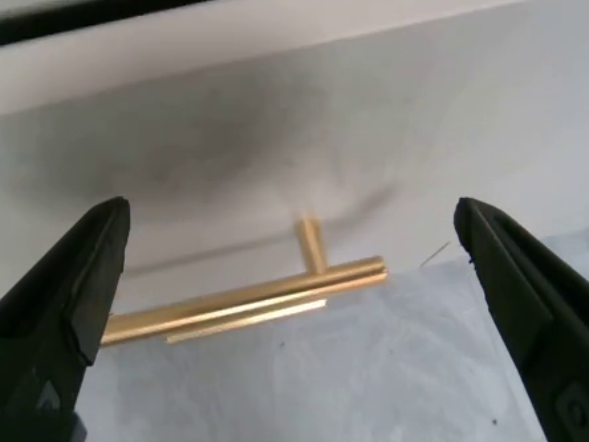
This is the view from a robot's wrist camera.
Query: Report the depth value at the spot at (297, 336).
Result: Depth: 62.5 centimetres.
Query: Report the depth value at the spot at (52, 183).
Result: Depth: 15.0 centimetres.
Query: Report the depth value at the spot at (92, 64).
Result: Depth: 11.0 centimetres.
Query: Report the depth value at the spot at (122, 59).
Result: Depth: 11.1 centimetres.
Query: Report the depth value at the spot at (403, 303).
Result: Depth: 63.9 centimetres.
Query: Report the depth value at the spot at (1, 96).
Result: Depth: 11.0 centimetres.
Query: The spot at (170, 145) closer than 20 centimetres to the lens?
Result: Yes.
